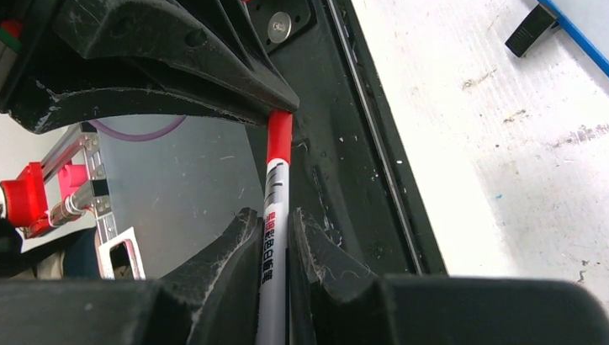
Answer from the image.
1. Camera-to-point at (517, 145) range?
9.6 inches
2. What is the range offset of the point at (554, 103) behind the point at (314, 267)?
5.8 inches
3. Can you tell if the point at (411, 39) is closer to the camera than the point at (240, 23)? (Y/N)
N
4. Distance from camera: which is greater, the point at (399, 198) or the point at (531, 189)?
the point at (399, 198)
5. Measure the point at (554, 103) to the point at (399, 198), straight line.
4.7 inches
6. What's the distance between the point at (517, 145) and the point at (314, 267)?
8.4 inches
